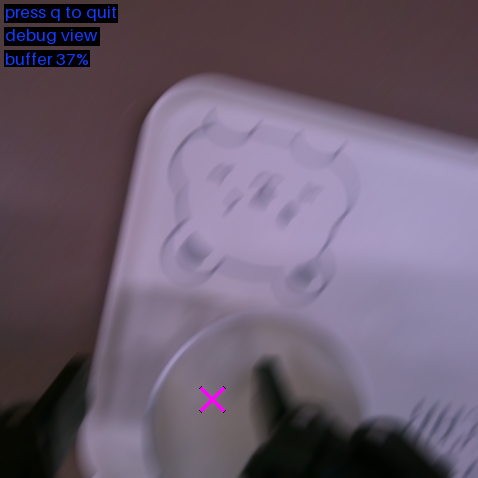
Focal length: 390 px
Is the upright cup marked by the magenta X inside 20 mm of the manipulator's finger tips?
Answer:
no
